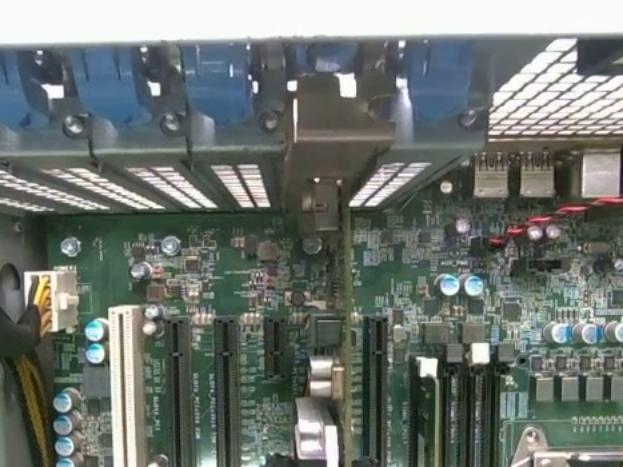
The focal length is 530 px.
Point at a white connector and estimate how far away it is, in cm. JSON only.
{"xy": [62, 279], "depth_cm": 20.4}
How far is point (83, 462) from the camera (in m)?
0.222
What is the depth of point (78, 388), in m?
0.222
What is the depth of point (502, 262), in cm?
21.9
